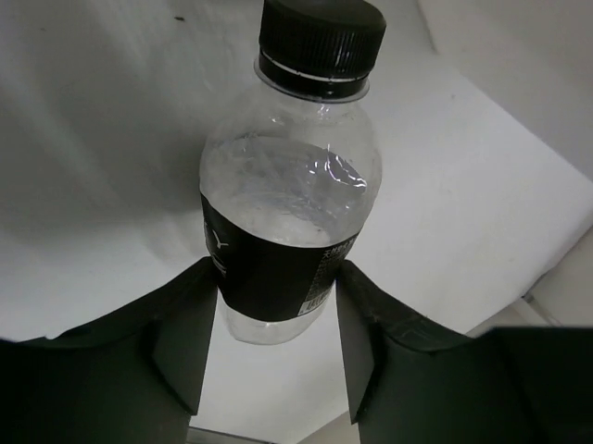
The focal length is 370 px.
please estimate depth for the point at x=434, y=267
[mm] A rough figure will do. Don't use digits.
Three hundred ninety-three millimetres.

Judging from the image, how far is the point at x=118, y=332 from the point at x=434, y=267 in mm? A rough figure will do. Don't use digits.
Three hundred seventy-four millimetres.

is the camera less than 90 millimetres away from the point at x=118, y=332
Yes.

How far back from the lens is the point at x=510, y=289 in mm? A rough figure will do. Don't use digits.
Seven hundred eighteen millimetres.

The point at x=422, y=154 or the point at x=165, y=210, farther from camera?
The point at x=422, y=154.

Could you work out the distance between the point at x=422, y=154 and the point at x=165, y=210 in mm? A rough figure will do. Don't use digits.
One hundred fifty-seven millimetres.

